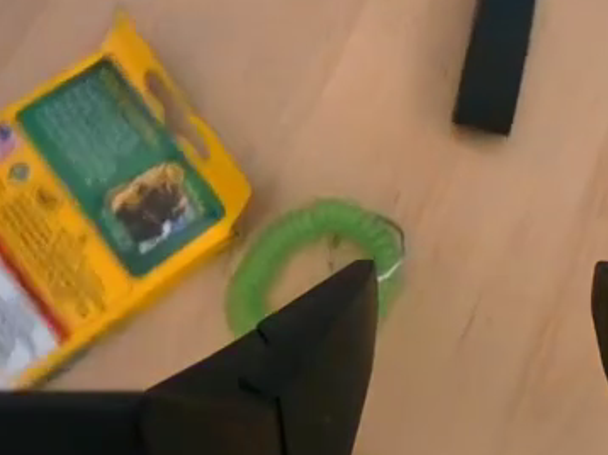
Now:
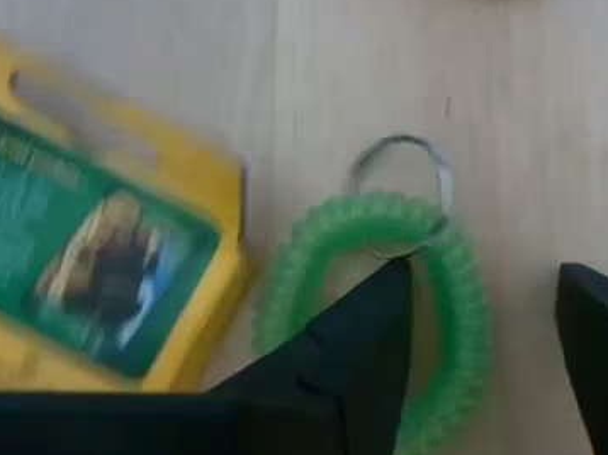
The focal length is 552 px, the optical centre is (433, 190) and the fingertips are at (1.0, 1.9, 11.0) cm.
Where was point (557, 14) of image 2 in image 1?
[489, 174]
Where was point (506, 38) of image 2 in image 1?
[452, 172]
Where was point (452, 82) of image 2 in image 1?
[406, 182]
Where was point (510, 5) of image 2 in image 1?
[463, 154]
